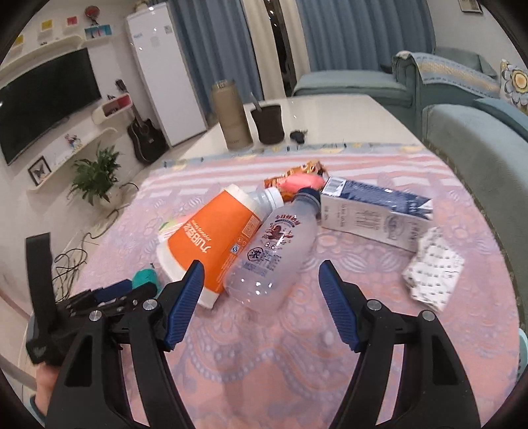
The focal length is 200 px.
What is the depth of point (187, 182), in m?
0.428
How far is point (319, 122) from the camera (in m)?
0.549
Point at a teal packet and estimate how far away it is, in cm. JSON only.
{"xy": [143, 277], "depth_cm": 21.3}
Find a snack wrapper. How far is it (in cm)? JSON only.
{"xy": [313, 167], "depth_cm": 32.9}
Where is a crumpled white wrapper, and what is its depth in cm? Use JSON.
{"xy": [432, 274], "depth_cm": 14.8}
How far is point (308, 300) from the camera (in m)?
0.186
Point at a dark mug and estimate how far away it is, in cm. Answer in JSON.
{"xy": [267, 123], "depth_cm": 45.6}
